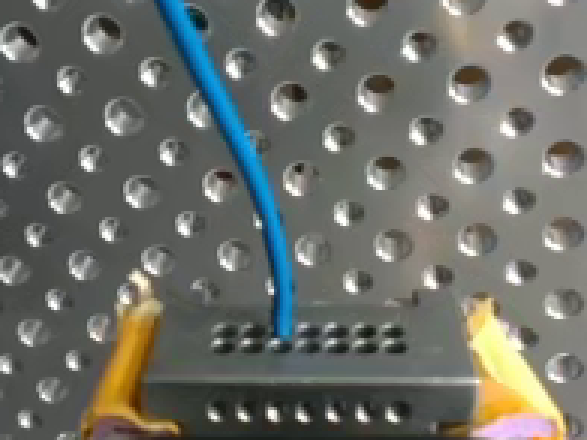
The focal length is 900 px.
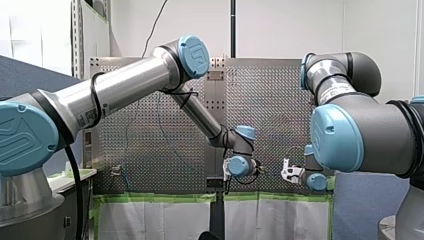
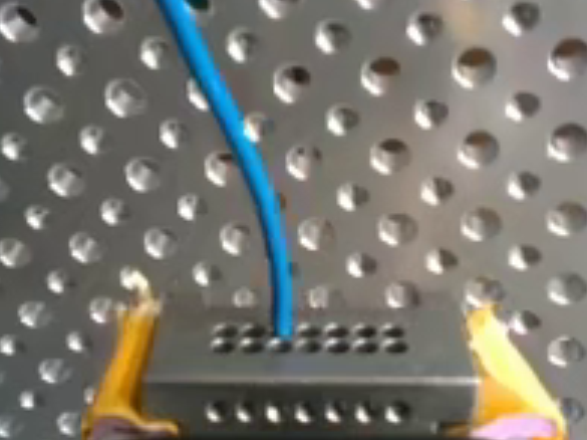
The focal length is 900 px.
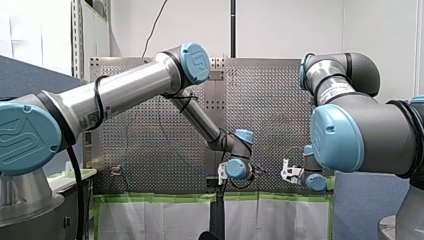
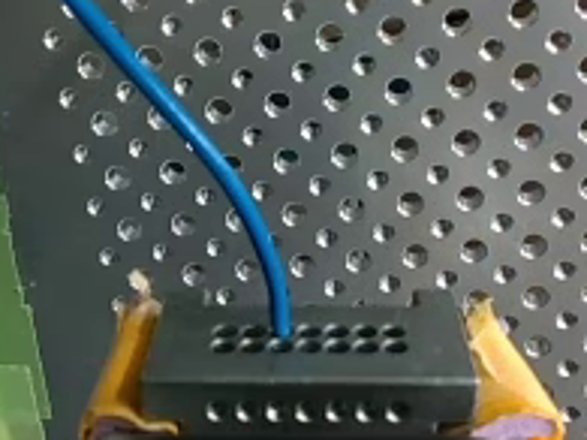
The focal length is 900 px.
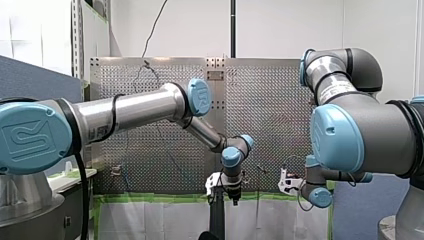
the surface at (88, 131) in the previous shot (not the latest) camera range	31 cm
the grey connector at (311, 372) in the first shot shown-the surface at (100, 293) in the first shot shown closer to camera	the grey connector at (311, 372) in the first shot shown
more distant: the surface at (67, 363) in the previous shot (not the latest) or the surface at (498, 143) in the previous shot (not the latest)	the surface at (67, 363) in the previous shot (not the latest)
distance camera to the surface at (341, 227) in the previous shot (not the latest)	32 cm
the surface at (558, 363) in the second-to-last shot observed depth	33 cm
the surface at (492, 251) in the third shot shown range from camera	22 cm
